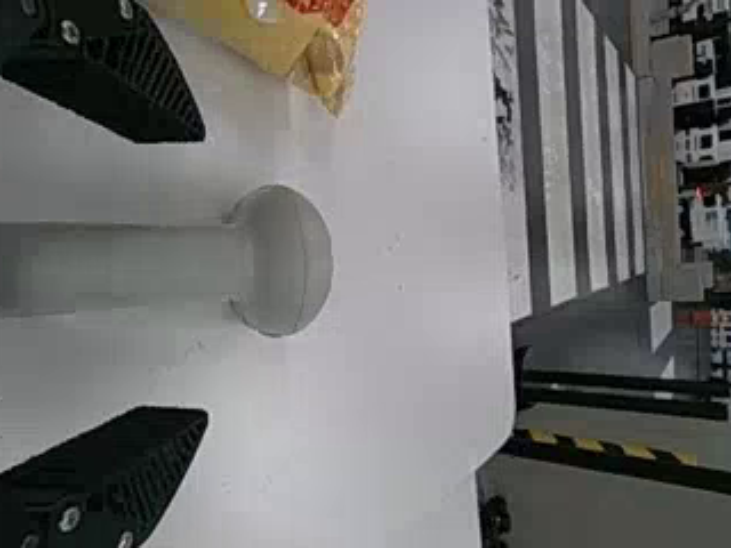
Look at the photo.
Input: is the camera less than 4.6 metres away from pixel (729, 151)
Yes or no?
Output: no
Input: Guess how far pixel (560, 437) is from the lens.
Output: 2.103 metres
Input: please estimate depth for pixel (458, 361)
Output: 0.455 metres
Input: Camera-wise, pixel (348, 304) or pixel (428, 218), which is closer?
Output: pixel (348, 304)
